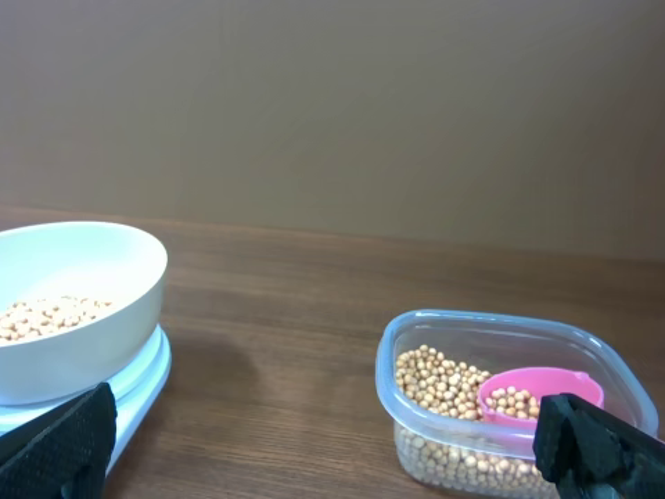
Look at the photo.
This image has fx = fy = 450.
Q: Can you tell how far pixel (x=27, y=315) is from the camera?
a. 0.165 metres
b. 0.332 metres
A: b
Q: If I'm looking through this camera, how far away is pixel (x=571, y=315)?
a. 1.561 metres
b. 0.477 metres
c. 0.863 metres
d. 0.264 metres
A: b
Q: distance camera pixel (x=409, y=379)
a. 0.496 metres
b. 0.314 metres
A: b
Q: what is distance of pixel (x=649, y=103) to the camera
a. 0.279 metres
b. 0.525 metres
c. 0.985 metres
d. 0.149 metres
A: b
